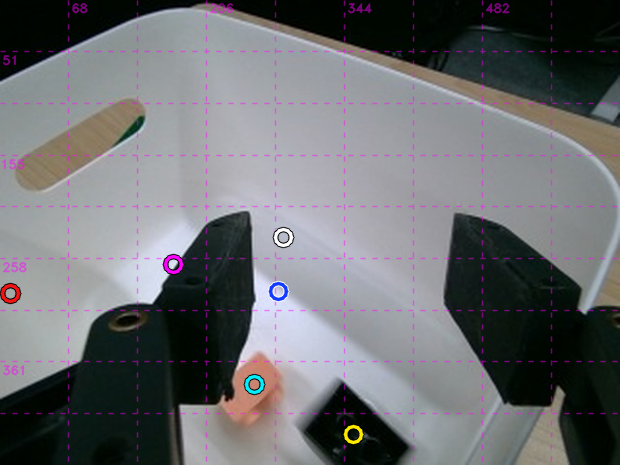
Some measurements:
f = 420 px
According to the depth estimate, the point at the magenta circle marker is 30.9 cm from the camera.
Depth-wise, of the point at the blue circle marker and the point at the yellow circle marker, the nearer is the point at the yellow circle marker.
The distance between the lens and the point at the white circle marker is 31.2 cm.
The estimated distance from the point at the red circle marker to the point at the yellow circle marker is 20.1 cm.
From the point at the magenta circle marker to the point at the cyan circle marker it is 12.4 cm.
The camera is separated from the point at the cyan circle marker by 22.5 cm.
